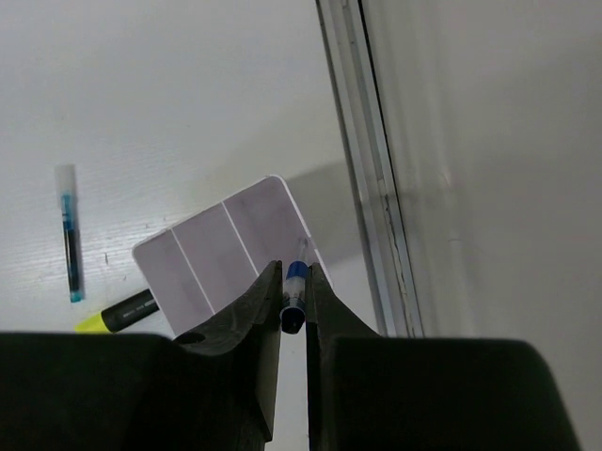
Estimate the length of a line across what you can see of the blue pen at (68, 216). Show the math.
Physical span ~ 14.1 cm
Endpoints: (64, 166), (76, 301)
Apparent span = sqrt((76 - 64)**2 + (301 - 166)**2) = 136 px
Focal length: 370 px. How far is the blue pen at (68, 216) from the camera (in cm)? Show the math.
Depth = focal length * physical span / apparent span = 370 * 14.1 / 136 = 38.4 cm
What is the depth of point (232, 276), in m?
0.377
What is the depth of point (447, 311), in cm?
37.2
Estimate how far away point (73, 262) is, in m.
0.379
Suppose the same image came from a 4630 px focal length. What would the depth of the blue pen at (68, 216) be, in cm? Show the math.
Depth = focal length * physical span / apparent span = 4630 * 14.1 / 136 = 480.0 cm
